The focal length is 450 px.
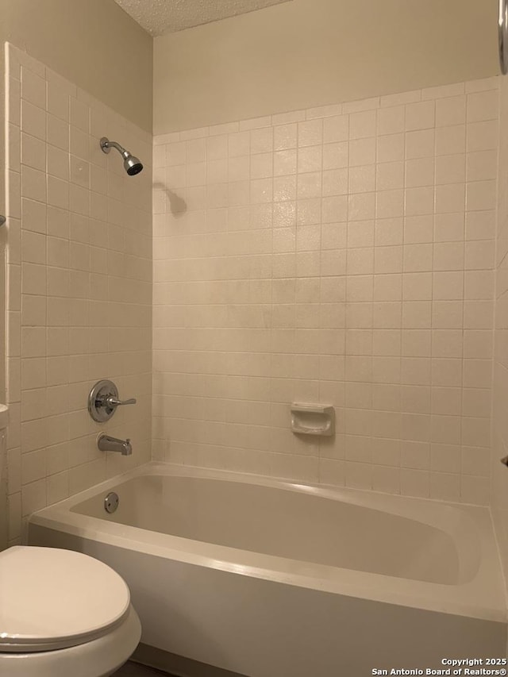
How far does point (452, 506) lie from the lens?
1.79 meters

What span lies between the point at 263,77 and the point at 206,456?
6.01ft

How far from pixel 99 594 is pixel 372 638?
2.33ft

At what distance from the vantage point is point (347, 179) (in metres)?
1.96

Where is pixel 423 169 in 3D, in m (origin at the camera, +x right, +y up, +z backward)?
(0.69, 0.69, -1.84)

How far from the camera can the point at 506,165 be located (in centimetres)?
141

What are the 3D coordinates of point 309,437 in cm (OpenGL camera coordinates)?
(25, -45, -205)

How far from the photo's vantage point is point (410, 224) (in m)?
1.86

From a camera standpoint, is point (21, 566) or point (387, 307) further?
point (387, 307)

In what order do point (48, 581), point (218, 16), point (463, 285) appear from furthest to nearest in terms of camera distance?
1. point (218, 16)
2. point (463, 285)
3. point (48, 581)

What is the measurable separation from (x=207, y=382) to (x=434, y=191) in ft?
4.35

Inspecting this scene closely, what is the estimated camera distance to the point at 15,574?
3.86 ft

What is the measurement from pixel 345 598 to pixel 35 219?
5.31 ft

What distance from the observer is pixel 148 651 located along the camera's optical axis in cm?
159

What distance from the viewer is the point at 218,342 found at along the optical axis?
221 centimetres

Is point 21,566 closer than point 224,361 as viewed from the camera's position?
Yes

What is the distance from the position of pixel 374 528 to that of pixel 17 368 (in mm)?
1490

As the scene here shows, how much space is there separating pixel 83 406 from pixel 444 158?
180 cm

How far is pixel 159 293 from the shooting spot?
2338 mm

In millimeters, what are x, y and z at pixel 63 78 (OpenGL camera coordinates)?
(-754, 1029, -1782)

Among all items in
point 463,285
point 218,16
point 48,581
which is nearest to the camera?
point 48,581

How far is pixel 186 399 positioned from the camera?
2.29 m

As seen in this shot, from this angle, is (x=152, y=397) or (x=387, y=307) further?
(x=152, y=397)
